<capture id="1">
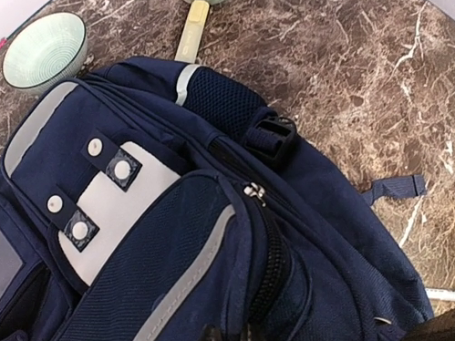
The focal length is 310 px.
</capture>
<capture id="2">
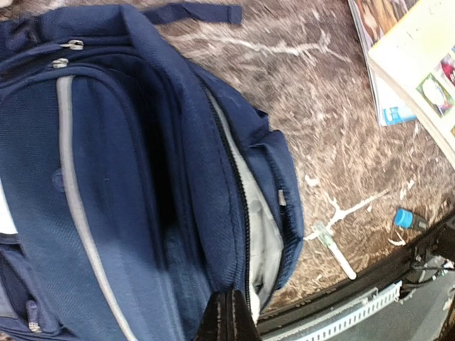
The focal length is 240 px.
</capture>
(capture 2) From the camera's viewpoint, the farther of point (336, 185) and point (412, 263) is point (412, 263).
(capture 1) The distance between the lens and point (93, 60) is 35.5 cm.
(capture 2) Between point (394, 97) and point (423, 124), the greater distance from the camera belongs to point (394, 97).
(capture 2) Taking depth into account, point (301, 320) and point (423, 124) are 32.6 cm apart.
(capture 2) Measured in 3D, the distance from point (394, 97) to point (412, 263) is 31.1 cm.
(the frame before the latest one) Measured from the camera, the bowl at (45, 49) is 32.2 cm away.
